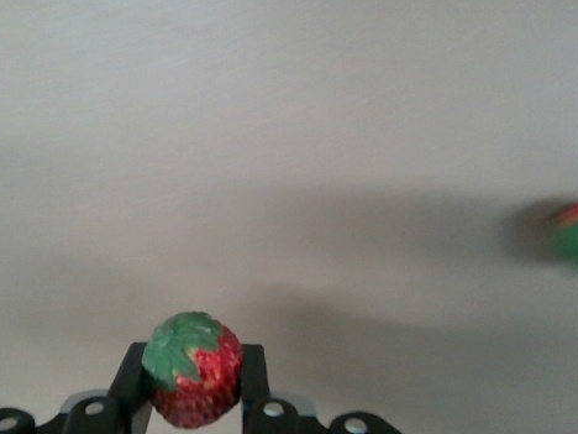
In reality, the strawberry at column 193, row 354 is three centimetres wide.
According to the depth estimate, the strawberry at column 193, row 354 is fourteen centimetres from the camera.
